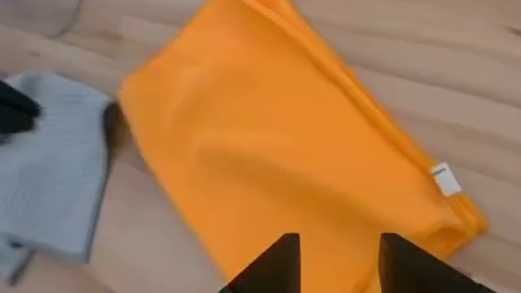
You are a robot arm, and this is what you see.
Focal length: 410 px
Trimming one side off the image so that the grey towel located at x=18, y=182 is cut out, which side goes, the left or right?
Answer: left
If x were measured rightward from the left edge, which of the grey towel located at x=18, y=182 and the image centre would have the higher x, the centre or the object?
Answer: the centre
